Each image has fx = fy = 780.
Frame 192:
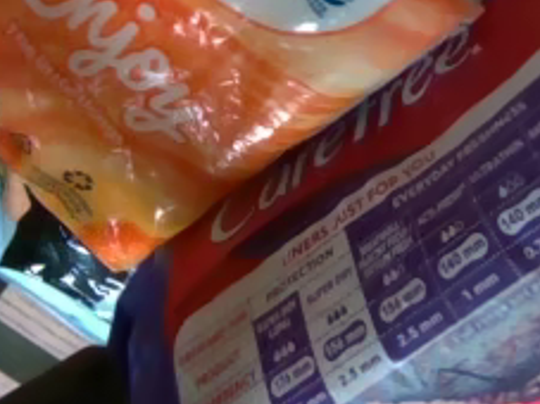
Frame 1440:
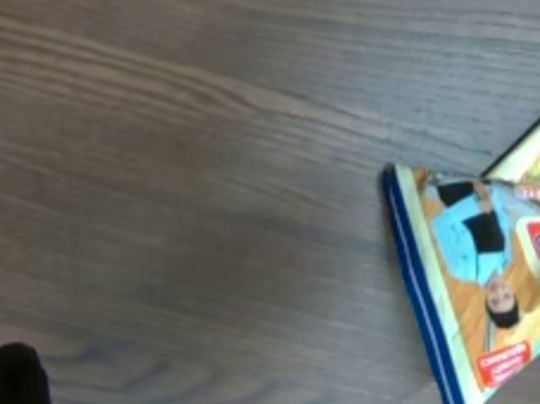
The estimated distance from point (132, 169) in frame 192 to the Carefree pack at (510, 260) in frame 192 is 58 millimetres.
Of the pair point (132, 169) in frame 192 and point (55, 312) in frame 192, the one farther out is point (55, 312) in frame 192.
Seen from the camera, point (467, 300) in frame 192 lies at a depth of 91 millimetres.
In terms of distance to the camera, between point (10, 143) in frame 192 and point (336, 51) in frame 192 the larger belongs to point (10, 143) in frame 192.
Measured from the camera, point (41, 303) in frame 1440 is 467 millimetres away.
